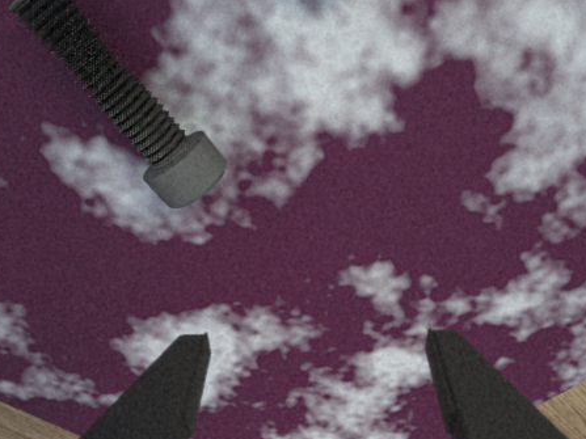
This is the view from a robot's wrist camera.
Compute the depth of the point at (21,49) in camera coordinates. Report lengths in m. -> 0.195
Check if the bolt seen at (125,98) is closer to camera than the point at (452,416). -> No.
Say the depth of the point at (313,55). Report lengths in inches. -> 7.5
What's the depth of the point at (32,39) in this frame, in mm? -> 192
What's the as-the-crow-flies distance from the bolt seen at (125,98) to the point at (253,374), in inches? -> 7.3
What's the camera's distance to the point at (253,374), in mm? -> 300
